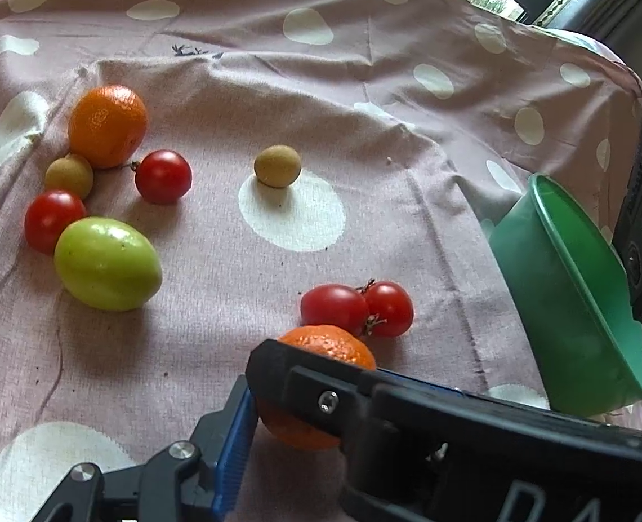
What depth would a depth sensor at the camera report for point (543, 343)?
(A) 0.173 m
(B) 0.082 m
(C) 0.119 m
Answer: A
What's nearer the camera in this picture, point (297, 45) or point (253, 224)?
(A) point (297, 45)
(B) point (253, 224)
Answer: B
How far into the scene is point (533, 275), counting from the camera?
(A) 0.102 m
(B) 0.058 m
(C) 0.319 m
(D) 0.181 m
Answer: D
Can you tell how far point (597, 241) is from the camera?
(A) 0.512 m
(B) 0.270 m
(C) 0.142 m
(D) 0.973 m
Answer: B
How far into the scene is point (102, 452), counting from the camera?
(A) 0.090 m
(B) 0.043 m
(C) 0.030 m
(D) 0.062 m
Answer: A
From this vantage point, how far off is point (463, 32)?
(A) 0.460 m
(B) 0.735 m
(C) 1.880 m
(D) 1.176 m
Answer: A
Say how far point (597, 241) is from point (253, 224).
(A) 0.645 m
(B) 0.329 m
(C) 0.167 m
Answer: B
